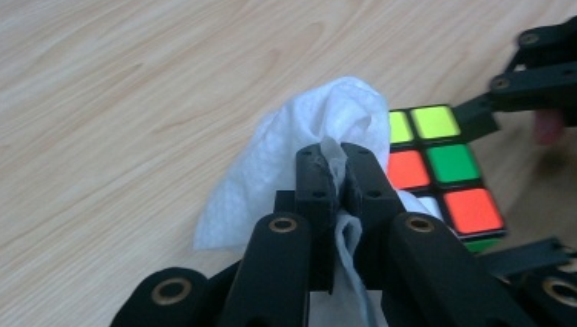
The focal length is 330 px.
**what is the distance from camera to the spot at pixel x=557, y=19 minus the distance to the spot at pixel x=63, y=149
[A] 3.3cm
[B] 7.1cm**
[A]

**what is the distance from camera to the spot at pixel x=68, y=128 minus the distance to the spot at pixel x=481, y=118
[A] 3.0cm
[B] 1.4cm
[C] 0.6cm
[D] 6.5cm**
[D]

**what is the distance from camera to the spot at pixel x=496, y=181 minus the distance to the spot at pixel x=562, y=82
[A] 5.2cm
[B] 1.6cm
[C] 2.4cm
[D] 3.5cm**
[A]

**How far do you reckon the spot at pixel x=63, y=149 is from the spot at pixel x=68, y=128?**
1.6cm

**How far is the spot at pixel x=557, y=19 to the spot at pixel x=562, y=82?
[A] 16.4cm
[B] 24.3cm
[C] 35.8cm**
[A]

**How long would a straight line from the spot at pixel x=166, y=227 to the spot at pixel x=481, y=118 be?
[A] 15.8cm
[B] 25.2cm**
[A]

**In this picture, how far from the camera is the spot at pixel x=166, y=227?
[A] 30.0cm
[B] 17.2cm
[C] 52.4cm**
[B]

